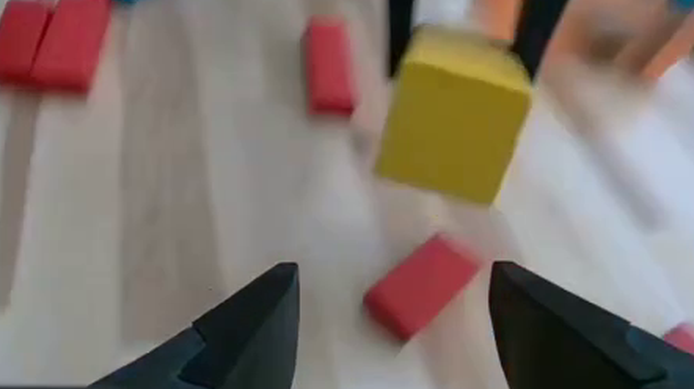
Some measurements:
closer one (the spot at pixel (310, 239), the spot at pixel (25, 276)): the spot at pixel (25, 276)
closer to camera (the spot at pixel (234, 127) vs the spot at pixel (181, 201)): the spot at pixel (181, 201)
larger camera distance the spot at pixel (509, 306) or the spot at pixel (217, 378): the spot at pixel (509, 306)
